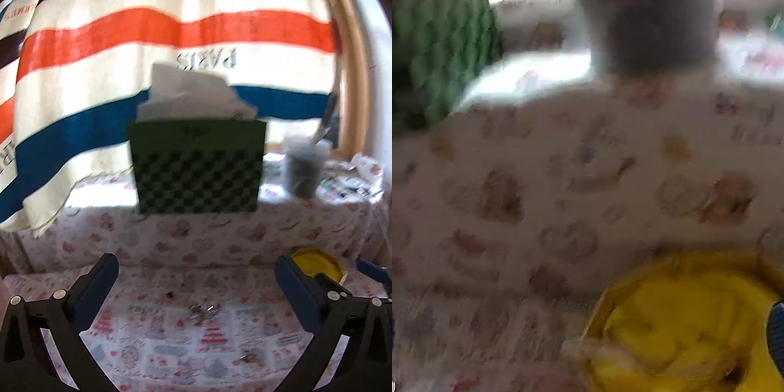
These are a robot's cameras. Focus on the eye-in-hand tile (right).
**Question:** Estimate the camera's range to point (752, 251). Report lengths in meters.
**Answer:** 0.257 meters, roughly.

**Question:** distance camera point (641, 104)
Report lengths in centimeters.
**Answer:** Maybe 21.6 centimeters.

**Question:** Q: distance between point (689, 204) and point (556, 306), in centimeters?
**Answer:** 11.6 centimeters or so.

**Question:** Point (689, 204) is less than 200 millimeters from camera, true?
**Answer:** Nope.

